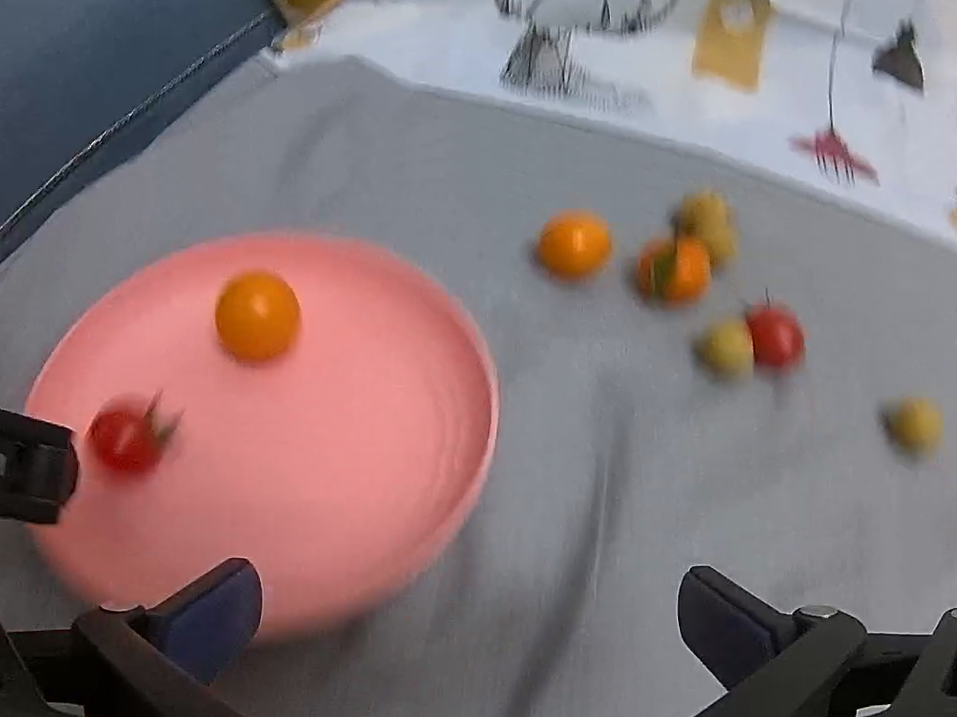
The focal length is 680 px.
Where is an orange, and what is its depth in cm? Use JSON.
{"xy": [258, 316], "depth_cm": 28.6}
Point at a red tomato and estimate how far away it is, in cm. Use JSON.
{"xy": [124, 437], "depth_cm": 24.3}
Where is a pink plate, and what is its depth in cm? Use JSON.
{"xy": [368, 491], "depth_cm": 26.0}
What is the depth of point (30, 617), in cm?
21.4
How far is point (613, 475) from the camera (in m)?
0.28
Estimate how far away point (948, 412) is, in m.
0.31
